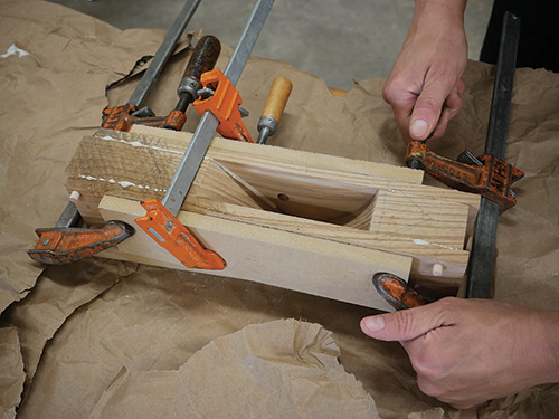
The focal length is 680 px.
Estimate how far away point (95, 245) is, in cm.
48.7
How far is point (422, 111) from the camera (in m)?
0.54
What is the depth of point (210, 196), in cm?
49.0
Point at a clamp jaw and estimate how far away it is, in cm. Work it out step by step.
Pixel: (467, 172)
Edges: (407, 153), (513, 192)
Span in pixels = √((513 − 407)² + (192 − 153)²) = 113 px
Real span ≈ 8.6 cm
Depth = focal length × real span ÷ span in pixels = 680 × 8.6 ÷ 113 = 51.8 cm
